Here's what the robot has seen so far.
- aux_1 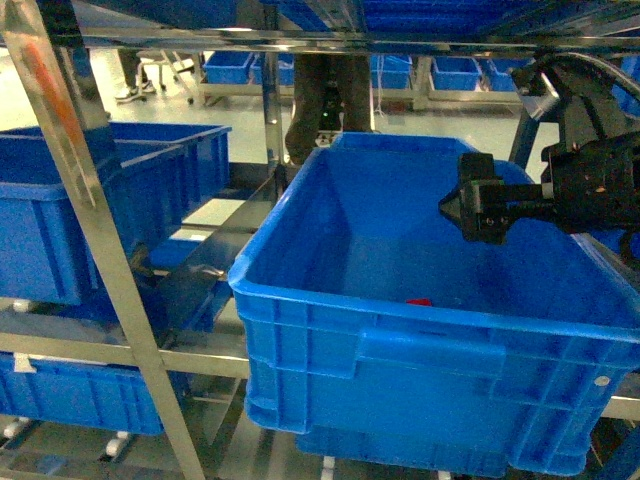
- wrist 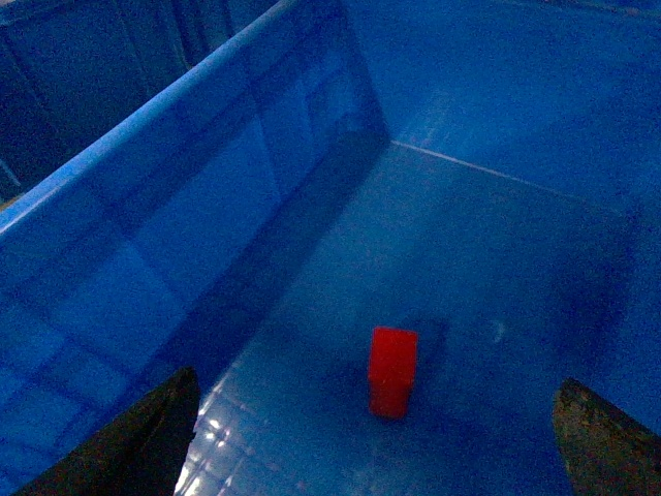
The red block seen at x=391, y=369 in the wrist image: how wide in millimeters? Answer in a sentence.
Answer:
Edge to edge, the red block seen at x=391, y=369 in the wrist image spans 28 mm.
